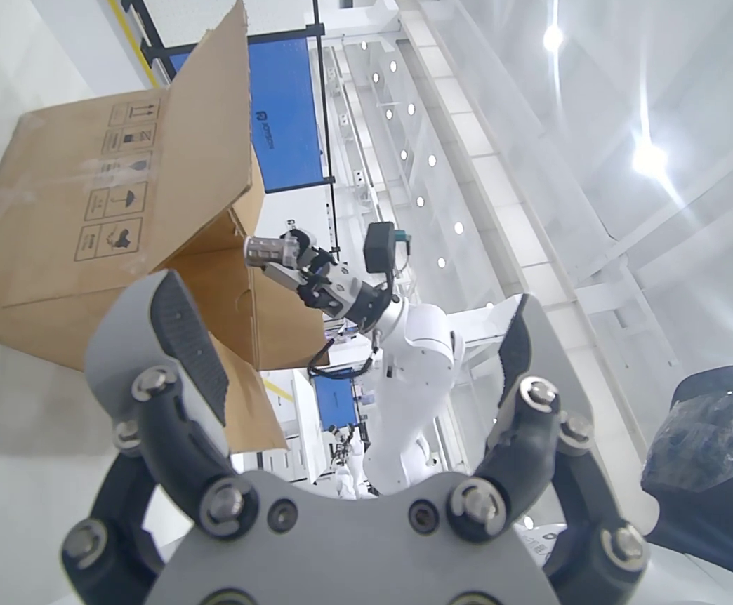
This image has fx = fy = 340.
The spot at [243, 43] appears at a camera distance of 0.8 ft.
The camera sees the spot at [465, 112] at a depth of 18.0 ft.
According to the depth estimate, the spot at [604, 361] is 15.4 ft from the camera.
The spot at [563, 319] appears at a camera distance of 16.0 ft.
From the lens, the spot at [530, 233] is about 16.6 ft away.
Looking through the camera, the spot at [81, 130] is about 0.9 ft away.
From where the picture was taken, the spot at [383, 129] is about 23.6 ft away.
